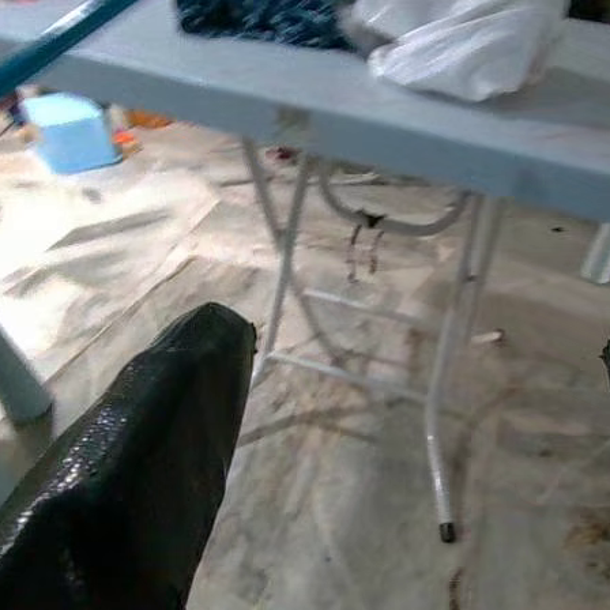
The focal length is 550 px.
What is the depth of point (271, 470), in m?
0.997
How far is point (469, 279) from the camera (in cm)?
91.9
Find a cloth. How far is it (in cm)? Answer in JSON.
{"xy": [307, 23], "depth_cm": 58.2}
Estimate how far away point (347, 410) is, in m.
1.123
